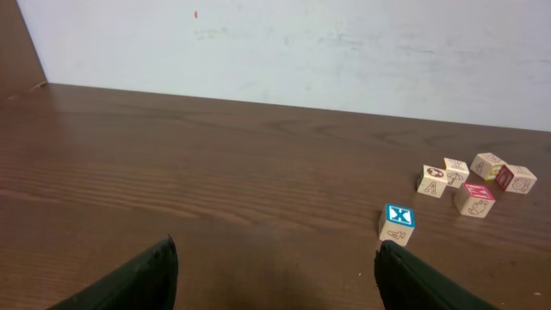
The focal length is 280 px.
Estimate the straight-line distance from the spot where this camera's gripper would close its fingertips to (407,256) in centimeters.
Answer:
4.2

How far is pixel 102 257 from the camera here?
269 millimetres

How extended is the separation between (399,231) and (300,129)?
27.6 centimetres

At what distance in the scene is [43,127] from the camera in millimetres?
471

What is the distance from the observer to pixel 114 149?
0.43m

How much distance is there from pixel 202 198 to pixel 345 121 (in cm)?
33.9

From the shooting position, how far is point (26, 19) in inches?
22.45

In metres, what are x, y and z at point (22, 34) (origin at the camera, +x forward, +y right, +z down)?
(0.569, -0.523, -0.250)

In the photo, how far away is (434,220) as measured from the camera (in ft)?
1.14

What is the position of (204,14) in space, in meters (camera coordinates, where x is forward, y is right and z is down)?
(0.532, -0.139, -0.271)

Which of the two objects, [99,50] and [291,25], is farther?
[99,50]

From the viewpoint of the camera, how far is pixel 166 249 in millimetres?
90

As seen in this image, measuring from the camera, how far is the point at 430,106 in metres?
0.58

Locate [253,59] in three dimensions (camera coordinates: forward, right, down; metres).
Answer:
(0.567, -0.048, -0.195)

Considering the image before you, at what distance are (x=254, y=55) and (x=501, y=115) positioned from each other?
528 millimetres

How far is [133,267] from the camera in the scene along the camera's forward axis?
72 mm

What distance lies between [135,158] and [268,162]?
7.74 inches

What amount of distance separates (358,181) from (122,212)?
0.31 metres

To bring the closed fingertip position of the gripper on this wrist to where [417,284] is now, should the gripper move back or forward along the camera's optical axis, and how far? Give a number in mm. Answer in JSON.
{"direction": "back", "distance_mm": 25}

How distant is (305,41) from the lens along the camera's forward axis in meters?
0.54

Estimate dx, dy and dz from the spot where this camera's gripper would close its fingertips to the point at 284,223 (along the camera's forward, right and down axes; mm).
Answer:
(230, 9, 45)

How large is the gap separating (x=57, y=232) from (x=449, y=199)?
478mm

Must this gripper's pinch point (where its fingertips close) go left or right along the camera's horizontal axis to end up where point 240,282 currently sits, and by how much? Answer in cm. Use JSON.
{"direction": "left", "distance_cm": 3.3}

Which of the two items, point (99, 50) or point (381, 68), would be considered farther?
point (99, 50)

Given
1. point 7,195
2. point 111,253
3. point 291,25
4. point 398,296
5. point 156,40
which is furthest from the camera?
point 156,40

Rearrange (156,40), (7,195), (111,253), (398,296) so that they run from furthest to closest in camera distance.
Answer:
(156,40), (7,195), (111,253), (398,296)

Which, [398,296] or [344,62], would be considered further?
[344,62]
